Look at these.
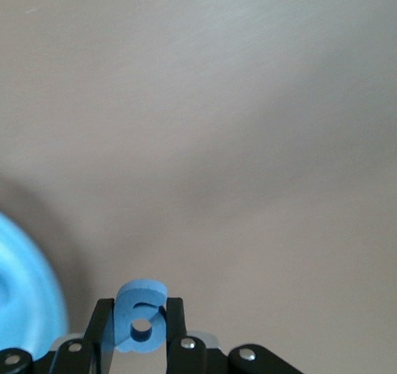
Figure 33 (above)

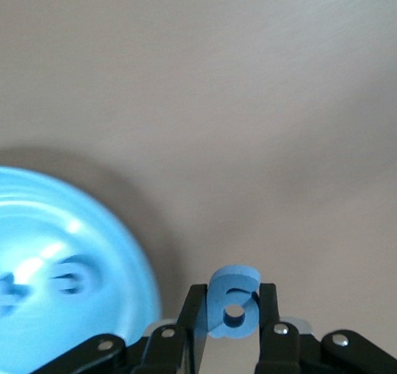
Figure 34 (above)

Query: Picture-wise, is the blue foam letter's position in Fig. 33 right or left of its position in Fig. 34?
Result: Left.
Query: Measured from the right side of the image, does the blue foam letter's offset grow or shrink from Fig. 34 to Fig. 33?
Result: Grow.
